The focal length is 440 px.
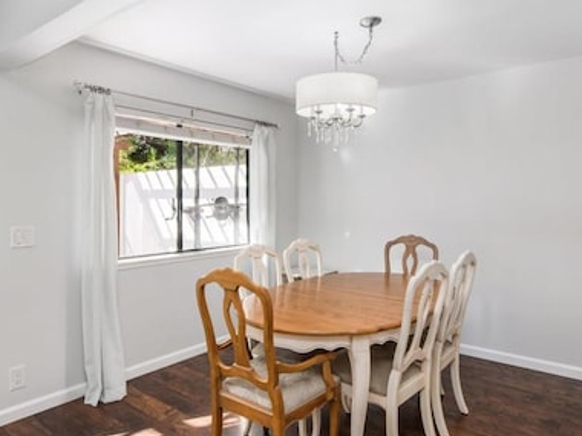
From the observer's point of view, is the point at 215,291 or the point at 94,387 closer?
the point at 94,387

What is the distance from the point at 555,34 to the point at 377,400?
8.35 feet

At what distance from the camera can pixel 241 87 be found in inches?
164

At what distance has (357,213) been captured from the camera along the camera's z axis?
450cm

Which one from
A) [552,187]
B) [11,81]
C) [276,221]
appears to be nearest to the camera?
[11,81]

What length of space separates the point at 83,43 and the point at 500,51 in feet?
9.48

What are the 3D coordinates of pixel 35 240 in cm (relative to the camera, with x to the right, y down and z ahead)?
(-162, 15, 274)

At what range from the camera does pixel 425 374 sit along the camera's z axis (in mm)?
2289

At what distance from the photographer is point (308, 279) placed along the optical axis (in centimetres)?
330

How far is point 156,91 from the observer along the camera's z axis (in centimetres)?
344

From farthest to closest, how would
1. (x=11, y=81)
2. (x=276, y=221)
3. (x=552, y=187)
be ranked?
(x=276, y=221) > (x=552, y=187) > (x=11, y=81)

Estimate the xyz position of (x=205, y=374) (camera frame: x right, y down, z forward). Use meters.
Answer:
(-0.66, 1.20, 3.34)

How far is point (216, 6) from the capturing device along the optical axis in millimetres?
2424

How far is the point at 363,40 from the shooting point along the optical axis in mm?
2968

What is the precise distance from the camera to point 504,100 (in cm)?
366

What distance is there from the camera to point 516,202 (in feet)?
11.9

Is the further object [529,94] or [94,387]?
[529,94]

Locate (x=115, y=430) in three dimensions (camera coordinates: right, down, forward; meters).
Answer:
(-1.03, 1.25, 2.51)

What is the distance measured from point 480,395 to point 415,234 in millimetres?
1521

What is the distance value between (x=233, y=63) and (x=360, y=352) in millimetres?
2410

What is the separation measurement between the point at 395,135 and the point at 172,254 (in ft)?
7.68

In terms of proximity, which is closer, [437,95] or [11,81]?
[11,81]

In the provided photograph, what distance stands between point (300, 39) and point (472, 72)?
5.36 ft
